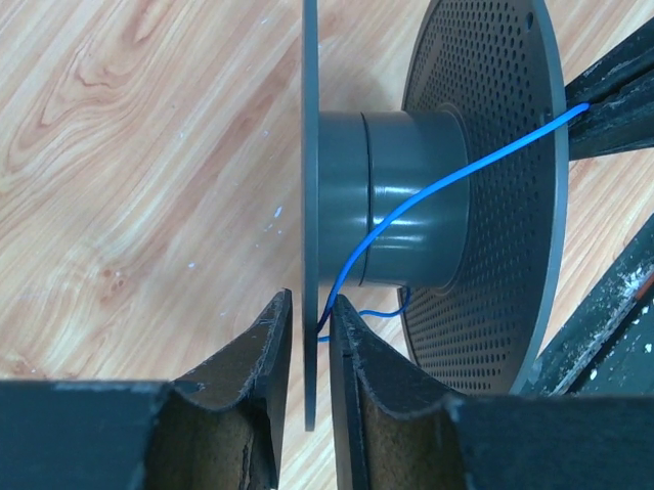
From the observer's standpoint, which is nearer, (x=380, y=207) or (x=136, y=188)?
(x=380, y=207)

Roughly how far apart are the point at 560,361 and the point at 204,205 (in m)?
0.284

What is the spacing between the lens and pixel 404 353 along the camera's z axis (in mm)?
312

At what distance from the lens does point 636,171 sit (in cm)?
31.6

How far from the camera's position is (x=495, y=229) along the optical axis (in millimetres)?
141

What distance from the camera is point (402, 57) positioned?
0.992ft

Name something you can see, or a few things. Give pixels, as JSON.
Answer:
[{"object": "thin blue cable", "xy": [404, 207]}]

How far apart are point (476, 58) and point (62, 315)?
299 millimetres

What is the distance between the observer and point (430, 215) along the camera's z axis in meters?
0.159

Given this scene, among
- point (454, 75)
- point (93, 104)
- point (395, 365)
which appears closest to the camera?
point (395, 365)

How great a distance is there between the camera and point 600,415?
0.033m

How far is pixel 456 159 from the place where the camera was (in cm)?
16.3

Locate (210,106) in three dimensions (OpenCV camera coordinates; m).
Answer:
(-0.079, -0.093, 0.297)

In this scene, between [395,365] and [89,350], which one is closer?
[395,365]

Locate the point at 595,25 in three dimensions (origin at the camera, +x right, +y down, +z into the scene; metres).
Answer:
(0.184, -0.151, 0.308)

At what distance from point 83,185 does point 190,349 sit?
134mm

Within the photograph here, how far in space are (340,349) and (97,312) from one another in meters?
0.261

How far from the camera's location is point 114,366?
30.4 centimetres
